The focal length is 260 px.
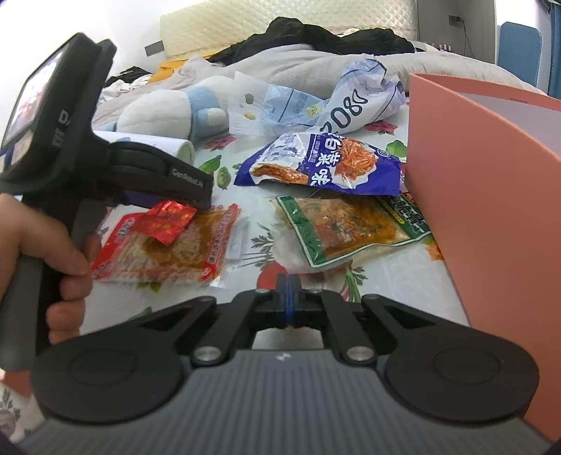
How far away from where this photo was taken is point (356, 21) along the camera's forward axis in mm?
1330

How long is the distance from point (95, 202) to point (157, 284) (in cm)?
9.3

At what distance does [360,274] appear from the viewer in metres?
0.178

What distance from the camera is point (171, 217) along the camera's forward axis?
245 millimetres

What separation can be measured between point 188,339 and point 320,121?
32.6 cm

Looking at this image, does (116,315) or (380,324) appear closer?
(380,324)

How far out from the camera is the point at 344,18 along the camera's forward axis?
1328 mm

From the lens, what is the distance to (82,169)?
0.098 meters

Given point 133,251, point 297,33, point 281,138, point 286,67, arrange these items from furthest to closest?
point 297,33
point 286,67
point 281,138
point 133,251

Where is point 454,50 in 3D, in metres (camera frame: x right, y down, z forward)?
(1.277, -1.246, 1.337)

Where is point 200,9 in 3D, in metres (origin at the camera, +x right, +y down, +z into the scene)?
(-0.583, -1.428, 1.298)

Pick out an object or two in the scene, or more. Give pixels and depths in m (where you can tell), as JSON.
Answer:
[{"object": "clear red-edged snack pouch", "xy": [165, 250]}, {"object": "blue snack bag", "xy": [326, 165], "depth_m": 0.257}, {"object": "pink box", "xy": [484, 196], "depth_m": 0.112}, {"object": "green-edged snack pouch", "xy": [347, 228], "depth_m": 0.205}]

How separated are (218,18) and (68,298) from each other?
6.186ft

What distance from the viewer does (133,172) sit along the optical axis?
4.67 inches

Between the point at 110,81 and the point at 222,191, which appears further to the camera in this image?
the point at 110,81

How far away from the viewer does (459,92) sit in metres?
0.188

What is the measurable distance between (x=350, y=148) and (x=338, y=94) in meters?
0.110

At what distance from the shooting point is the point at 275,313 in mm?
92
